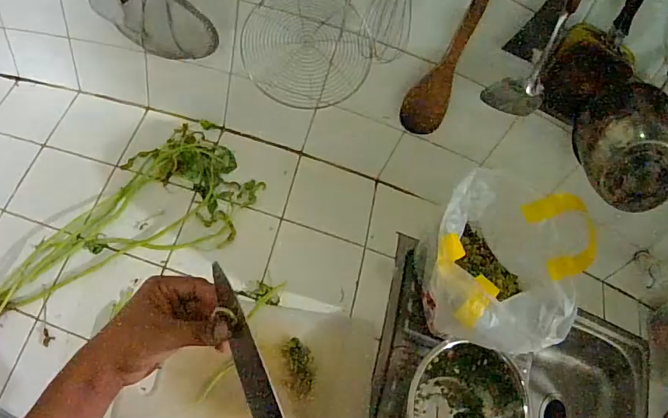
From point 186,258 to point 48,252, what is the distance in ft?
0.739

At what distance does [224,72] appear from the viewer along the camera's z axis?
772 mm

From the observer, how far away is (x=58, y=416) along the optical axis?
13.44 inches

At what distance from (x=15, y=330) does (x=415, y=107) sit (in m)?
0.713

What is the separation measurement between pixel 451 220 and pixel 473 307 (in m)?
0.113

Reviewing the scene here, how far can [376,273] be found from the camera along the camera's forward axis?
0.823 m

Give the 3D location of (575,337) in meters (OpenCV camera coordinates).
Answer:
(0.616, 0.277, 1.043)

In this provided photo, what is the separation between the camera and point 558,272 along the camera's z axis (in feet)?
2.234

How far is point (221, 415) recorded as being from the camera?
2.049 ft

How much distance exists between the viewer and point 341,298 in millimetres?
777

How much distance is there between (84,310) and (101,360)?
12.97 inches

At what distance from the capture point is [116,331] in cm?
37.6

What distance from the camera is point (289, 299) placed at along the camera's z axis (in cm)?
74.3

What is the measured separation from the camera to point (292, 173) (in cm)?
88.4

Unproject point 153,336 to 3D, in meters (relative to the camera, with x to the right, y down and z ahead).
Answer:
(-0.154, 0.111, 0.385)

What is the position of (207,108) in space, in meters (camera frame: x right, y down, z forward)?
(-0.227, -0.189, 0.862)
